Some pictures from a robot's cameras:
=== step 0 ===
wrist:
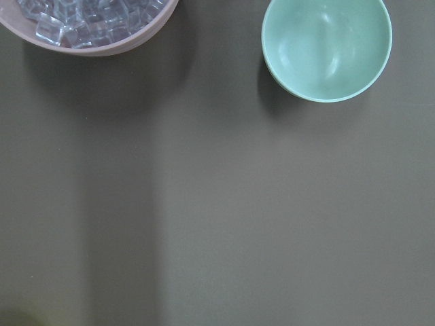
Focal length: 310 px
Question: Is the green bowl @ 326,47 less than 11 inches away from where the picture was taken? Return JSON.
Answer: {"value": false}

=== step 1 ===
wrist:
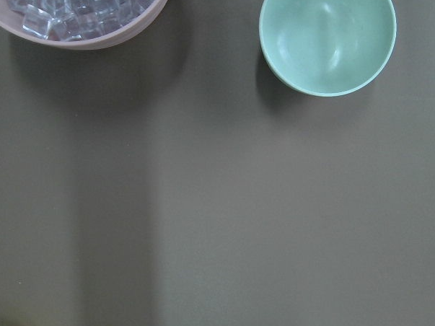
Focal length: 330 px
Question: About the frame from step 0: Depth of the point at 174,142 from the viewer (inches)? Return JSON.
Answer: {"value_in": 14.8}

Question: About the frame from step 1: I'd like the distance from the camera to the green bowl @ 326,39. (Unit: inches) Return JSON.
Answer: {"value_in": 14.8}

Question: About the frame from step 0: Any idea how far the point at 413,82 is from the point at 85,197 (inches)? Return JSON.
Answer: {"value_in": 16.6}

